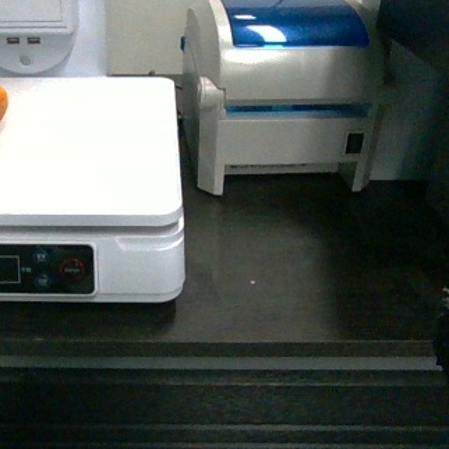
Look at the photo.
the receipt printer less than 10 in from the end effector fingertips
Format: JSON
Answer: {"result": false}
